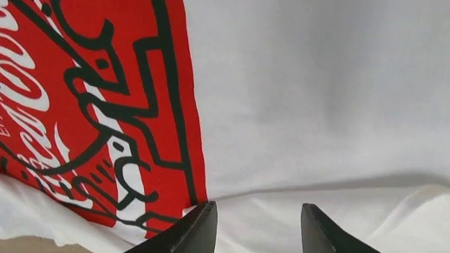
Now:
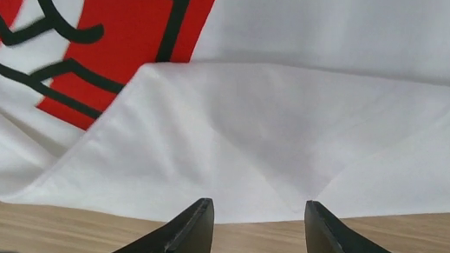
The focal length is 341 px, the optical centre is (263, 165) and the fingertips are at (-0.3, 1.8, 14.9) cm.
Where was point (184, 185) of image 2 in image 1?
out of view
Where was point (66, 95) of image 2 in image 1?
[155, 228]
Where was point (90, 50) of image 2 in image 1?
[156, 205]
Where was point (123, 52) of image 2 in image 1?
[172, 202]
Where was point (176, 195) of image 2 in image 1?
out of view
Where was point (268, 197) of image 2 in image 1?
out of view
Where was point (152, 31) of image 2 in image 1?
[181, 189]
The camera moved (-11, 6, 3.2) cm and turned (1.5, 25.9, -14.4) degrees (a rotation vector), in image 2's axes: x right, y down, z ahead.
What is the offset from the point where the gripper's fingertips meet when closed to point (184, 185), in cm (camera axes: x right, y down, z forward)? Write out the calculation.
Same point in image 1: out of view, so can't triangulate
Depth ≈ 20.1 cm
Right of the camera = (x - centre x) · depth / focal length = (184 - 263) · 20.1 / 341 = -4.7 cm
Down from the camera = (y - centre y) · depth / focal length = (185 - 165) · 20.1 / 341 = 1.2 cm
Offset = (right, down, depth) - fingertips = (-4.7, 1.2, 20.1) - (-0.3, 1.8, 14.9) = (-4.4, -0.6, 5.2) cm
Between the fingers? no
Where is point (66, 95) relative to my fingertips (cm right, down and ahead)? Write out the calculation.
Same point in image 1: (155, 228)
Lens distortion: small
With the camera's turn undone = (155, 228) rotated by (-1.5, -25.9, 14.4) degrees = (-80, 197)
Parallax in x = -80 - 66 = -146 px
Pixels from centre = -80 - 263 = -343 px
Depth = (focal length · move right - pixels from centre · move ahead) / parallax = (341 · (-11) - (-343) · 3.2) / (-146) = (-3751 - (-1097.6)) / (-146) = -2653.4 / (-146) = 18.2 cm
Right of the camera = (x - centre x) · depth / focal length = (66 - 263) · 18.2 / 341 = -10.5 cm
Down from the camera = (y - centre y) · depth / focal length = (95 - 165) · 18.2 / 341 = -3.7 cm
Offset = (right, down, depth) - fingertips = (-10.5, -3.7, 18.2) - (-0.3, 1.8, 14.9) = (-10.2, -5.5, 3.3) cm
Between the fingers? no
